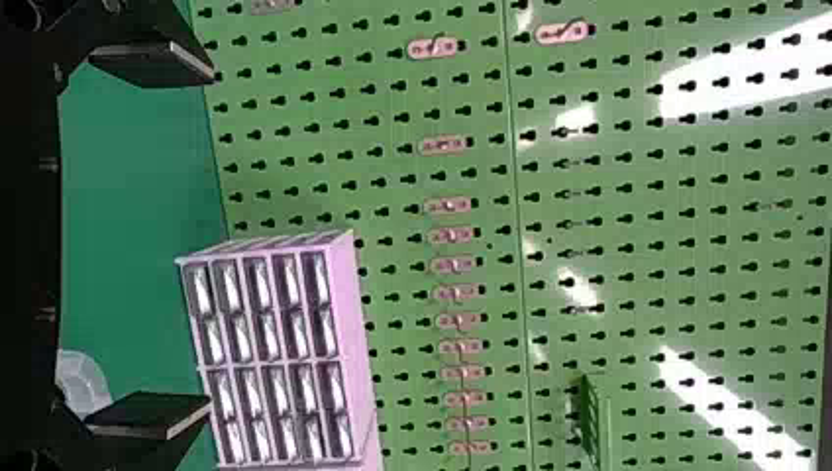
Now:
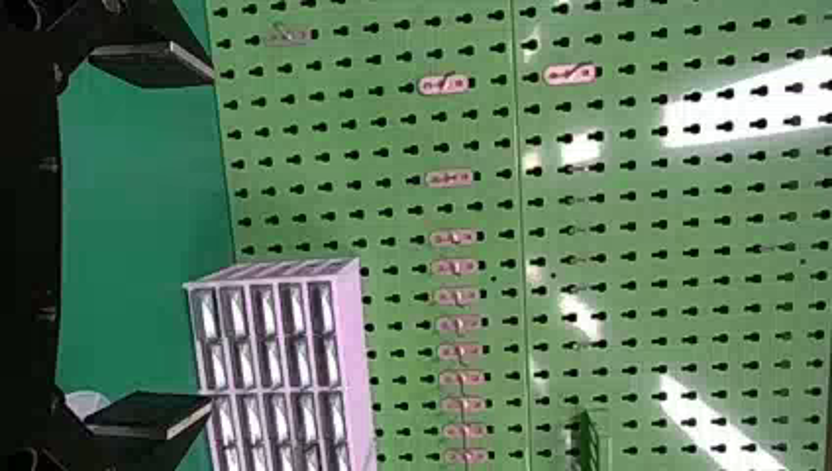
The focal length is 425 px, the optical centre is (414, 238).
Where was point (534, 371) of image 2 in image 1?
[533, 337]
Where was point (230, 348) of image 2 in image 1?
[226, 322]
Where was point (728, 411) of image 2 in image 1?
[726, 369]
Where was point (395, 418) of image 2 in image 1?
[395, 389]
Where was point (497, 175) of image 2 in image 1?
[490, 140]
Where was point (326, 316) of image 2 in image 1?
[321, 288]
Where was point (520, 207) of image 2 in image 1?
[515, 172]
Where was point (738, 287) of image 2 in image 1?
[735, 246]
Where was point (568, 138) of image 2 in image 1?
[561, 100]
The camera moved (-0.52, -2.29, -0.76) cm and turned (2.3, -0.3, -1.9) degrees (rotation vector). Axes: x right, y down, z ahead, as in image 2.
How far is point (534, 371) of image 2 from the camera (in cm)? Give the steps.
Same point in image 1: (533, 337)
Lens distortion: small
Without the rotation = (533, 337) rotated by (-2.3, 0.3, 1.9) degrees = (533, 359)
Disparity in y = 359 - 371 = -12 px
Pixels from centre = 359 - 238 = 121 px
Depth = (focal length * move down - pixels from centre * move ahead) / disparity = (425 * (-2.29) - 121 * (-0.76)) / (-12) = (-973.25 - (-91.96)) / (-12) = -881.29 / (-12) = 73.4 cm
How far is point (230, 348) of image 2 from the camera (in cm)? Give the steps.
Same point in image 1: (226, 322)
Lens distortion: small
Without the rotation = (226, 322) rotated by (-2.3, 0.3, 1.9) degrees = (224, 333)
Disparity in y = 333 - 348 = -15 px
Pixels from centre = 333 - 238 = 95 px
Depth = (focal length * move down - pixels from centre * move ahead) / disparity = (425 * (-2.29) - 95 * (-0.76)) / (-15) = (-973.25 - (-72.2)) / (-15) = -901.05 / (-15) = 60.1 cm
